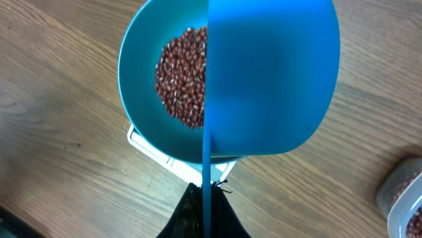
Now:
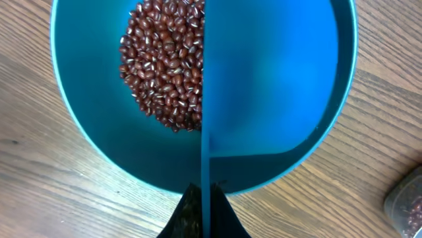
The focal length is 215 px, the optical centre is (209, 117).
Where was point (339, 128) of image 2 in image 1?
[325, 129]
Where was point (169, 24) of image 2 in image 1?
[186, 54]
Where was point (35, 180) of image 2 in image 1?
[89, 175]
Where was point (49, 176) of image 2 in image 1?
[99, 172]
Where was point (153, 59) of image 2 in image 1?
[176, 76]
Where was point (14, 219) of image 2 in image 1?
[71, 207]
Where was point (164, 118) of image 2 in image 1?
[183, 119]
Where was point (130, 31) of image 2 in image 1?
[161, 60]
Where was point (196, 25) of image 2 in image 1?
[204, 54]
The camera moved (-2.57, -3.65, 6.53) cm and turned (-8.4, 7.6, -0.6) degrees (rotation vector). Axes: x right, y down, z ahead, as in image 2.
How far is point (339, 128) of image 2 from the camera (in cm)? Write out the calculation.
In image 1: (325, 129)
Lens distortion: small
Corrected for the turn = (325, 129) rotated by (8.4, -7.6, 0.6) degrees = (291, 99)
Disparity in x = 291 - 339 = -48 px
Pixels from centre = 291 - 209 = 82 px
Depth = (focal length * move right - pixels from centre * move ahead) / disparity = (215 * (-2.57) - 82 * 6.53) / (-48) = (-552.55 - 535.46) / (-48) = -1088.01 / (-48) = 22.7 cm
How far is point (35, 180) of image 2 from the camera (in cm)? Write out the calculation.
In image 1: (89, 175)
Lens distortion: small
Corrected for the turn = (89, 175) rotated by (8.4, -7.6, 0.6) degrees = (52, 144)
Disparity in y = 144 - 180 = -36 px
Pixels from centre = 144 - 117 = 27 px
Depth = (focal length * move down - pixels from centre * move ahead) / disparity = (215 * (-3.65) - 27 * 6.53) / (-36) = (-784.75 - 176.31) / (-36) = -961.06 / (-36) = 26.7 cm
